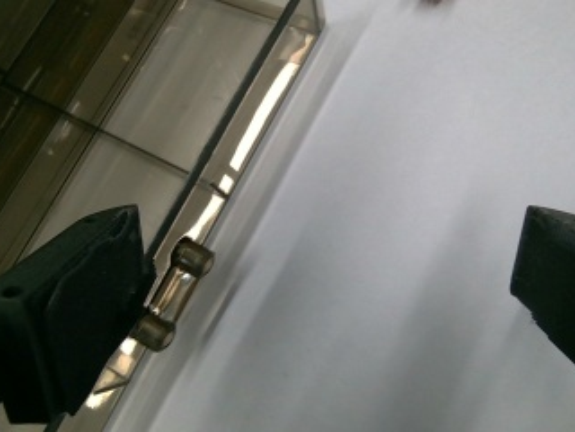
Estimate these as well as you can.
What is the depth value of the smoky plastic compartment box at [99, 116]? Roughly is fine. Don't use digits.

sixteen centimetres

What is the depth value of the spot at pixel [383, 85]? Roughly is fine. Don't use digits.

fourteen centimetres

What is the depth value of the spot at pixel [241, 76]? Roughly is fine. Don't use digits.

sixteen centimetres

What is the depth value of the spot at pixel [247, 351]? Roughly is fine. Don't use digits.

thirteen centimetres

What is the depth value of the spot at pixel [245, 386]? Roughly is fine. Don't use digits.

thirteen centimetres

